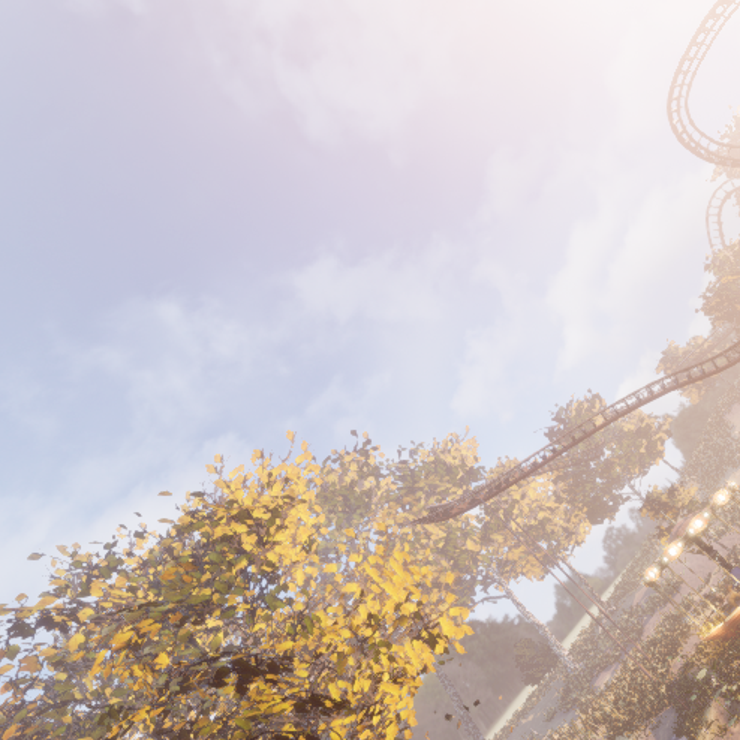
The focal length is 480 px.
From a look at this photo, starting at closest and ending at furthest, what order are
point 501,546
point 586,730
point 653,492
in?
point 586,730 → point 653,492 → point 501,546

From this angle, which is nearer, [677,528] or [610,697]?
[677,528]

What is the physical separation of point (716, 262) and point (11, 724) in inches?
2614

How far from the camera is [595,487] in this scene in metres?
61.4

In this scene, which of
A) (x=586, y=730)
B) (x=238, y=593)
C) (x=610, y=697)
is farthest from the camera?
(x=586, y=730)

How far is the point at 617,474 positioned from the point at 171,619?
56567mm

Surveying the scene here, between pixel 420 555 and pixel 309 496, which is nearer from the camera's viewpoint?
pixel 309 496

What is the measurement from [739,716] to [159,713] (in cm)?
2212

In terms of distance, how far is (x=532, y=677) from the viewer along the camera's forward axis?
54447 mm

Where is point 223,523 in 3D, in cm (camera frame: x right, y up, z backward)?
(-570, -607, -1998)

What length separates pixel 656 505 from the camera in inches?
1637

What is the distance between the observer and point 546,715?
5112 centimetres

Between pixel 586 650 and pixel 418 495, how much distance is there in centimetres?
2677

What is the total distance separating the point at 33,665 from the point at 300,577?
70.3 feet

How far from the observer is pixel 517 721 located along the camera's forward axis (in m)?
59.7

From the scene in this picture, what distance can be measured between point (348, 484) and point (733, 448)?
51.0 m

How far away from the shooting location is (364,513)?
67540 mm

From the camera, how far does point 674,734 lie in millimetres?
24475

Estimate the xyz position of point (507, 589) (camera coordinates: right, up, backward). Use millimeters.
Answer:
(17703, -27752, -61002)

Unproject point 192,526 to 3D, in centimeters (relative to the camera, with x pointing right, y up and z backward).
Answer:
(-672, -599, -1944)

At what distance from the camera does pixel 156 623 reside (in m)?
18.7

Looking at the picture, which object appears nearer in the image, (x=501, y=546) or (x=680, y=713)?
(x=680, y=713)

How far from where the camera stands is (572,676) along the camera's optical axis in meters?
52.7
